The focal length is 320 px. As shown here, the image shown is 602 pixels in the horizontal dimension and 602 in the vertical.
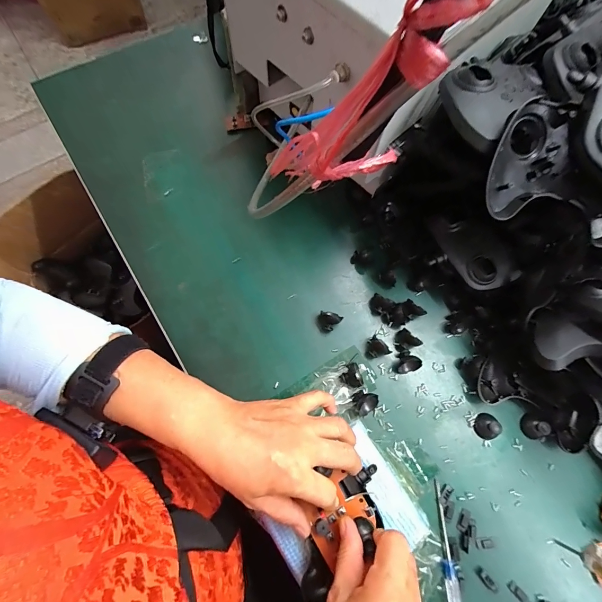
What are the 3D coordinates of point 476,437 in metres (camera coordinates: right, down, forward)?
(0.189, 0.147, 0.347)

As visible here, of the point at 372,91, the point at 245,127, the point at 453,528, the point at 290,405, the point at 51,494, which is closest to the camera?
the point at 372,91

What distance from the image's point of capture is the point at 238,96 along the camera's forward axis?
0.444 meters

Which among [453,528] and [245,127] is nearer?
[453,528]

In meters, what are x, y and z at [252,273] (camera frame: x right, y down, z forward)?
(-0.061, -0.035, 0.406)

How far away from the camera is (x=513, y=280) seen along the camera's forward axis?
35.3 centimetres

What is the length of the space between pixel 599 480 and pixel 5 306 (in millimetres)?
581

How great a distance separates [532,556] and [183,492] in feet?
1.147

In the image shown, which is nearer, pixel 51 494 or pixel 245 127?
pixel 51 494

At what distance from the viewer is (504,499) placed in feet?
1.077

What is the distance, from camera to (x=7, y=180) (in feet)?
3.653

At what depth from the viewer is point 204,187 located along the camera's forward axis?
0.420 meters

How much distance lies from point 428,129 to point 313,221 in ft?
0.549

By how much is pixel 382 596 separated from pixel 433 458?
0.161m

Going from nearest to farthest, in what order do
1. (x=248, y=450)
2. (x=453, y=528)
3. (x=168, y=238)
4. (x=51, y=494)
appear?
1. (x=51, y=494)
2. (x=248, y=450)
3. (x=453, y=528)
4. (x=168, y=238)

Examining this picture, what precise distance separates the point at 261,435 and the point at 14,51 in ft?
6.182

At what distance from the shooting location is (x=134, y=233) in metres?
0.403

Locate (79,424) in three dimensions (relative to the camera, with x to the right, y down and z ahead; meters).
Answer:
(-0.177, 0.099, 0.257)

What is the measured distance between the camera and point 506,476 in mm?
335

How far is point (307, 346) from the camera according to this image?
0.370 metres

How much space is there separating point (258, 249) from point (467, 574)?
40.7cm

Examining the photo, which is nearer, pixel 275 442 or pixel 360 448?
pixel 275 442

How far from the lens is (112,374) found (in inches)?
10.02
